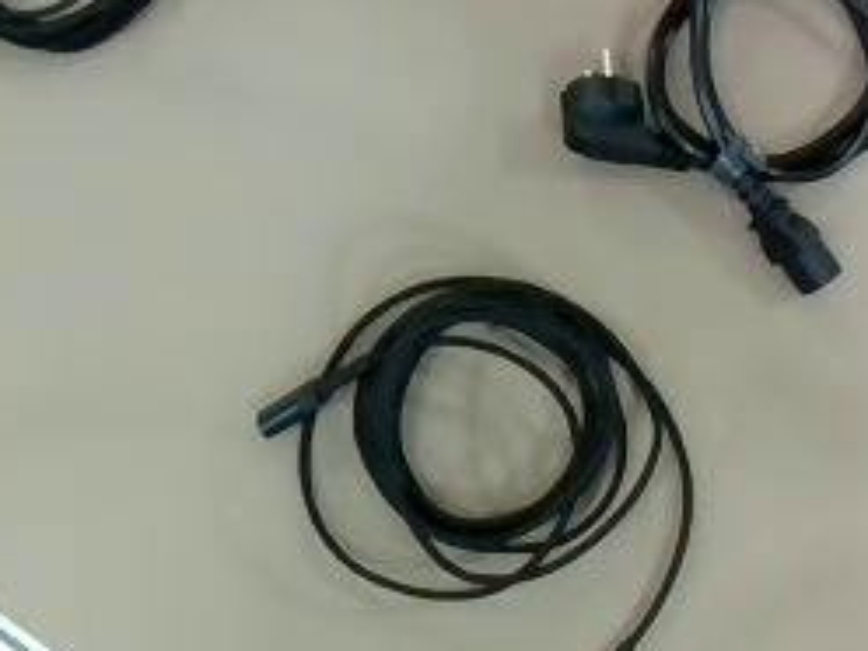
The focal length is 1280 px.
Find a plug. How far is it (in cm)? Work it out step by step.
Pixel: (603, 106)
Endpoints: (576, 78), (639, 166)
Apparent size = √((639 - 576)² + (166 - 78)²) = 108 px
Real size ≈ 4.7 cm
Distance from the camera = focal length · real size / apparent size = 1280 · 4.7 / 108 = 55.7 cm
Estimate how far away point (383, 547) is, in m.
0.551
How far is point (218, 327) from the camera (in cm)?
56.8
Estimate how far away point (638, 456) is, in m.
0.539
